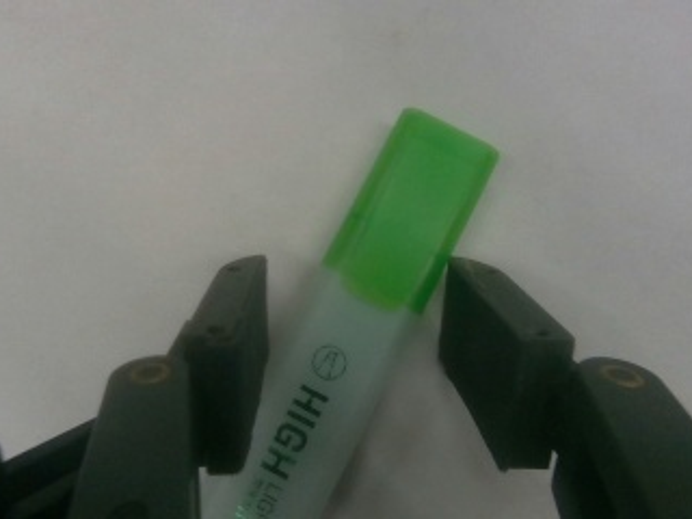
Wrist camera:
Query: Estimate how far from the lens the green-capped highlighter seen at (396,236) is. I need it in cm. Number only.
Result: 10
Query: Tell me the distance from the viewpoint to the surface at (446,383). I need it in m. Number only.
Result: 0.11
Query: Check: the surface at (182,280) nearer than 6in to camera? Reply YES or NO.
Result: YES
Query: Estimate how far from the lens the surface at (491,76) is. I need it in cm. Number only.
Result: 12
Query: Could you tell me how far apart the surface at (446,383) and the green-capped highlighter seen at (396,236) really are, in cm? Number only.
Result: 4
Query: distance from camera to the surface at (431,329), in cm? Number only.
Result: 12
